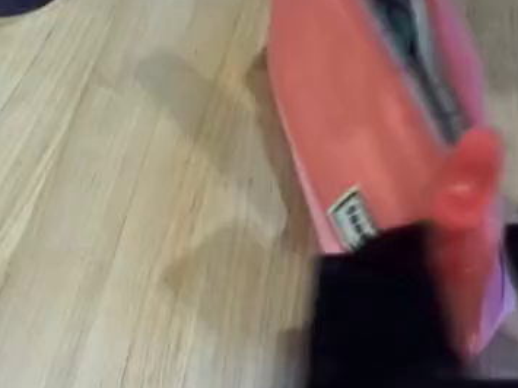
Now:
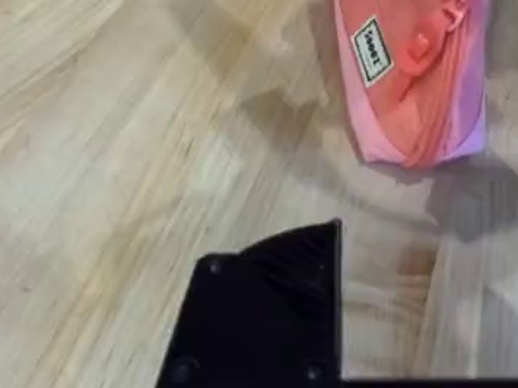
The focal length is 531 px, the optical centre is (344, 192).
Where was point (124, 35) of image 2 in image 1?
[40, 268]
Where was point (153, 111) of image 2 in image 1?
[98, 373]
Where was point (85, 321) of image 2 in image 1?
out of view
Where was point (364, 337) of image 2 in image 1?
out of view
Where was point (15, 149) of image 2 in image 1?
out of view
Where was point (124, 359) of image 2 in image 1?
out of view
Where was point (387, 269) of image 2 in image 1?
out of view
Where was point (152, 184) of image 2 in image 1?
out of view
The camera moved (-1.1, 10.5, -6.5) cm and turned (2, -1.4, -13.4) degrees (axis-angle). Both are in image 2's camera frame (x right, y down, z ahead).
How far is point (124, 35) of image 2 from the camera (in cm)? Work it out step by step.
In image 1: (40, 268)
Lens distortion: small
With the camera's turn undone = (40, 268) rotated by (-2, 1.4, 13.4) degrees = (45, 215)
Disparity in y = 215 - 35 = 180 px
Pixels from centre = 215 - 192 = 23 px
Depth = (focal length · move down - pixels from centre · move ahead) / disparity = (531 · 10.5 - 23 · (-6.5)) / 180 = (5575.5 - (-149.5)) / 180 = 5725 / 180 = 31.8 cm
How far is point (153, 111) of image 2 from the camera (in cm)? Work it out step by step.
In image 1: (98, 373)
Lens distortion: small
With the camera's turn undone = (98, 373) rotated by (-2, 1.4, 13.4) degrees = (74, 331)
Disparity in y = 331 - 111 = 220 px
Pixels from centre = 331 - 192 = 139 px
Depth = (focal length · move down - pixels from centre · move ahead) / disparity = (531 · 10.5 - 139 · (-6.5)) / 220 = (5575.5 - (-903.5)) / 220 = 6479 / 220 = 29.4 cm
